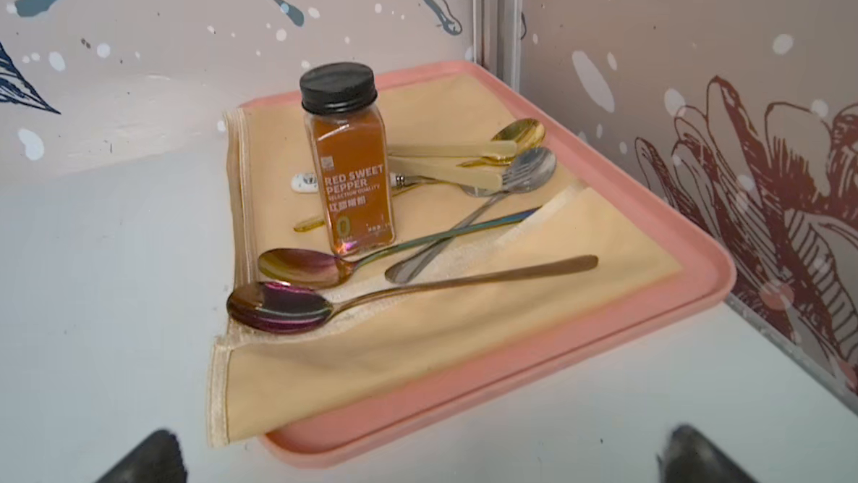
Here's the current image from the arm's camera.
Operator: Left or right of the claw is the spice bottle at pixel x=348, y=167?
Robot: Looks like left.
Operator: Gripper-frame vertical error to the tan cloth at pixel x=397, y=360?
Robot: It's 9.7 cm down.
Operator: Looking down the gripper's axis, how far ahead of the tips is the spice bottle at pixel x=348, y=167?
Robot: Roughly 19.2 cm.
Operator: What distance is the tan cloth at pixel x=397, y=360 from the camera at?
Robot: Around 24.2 cm.
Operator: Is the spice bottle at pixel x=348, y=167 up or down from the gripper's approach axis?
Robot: It's down in the gripper's frame.
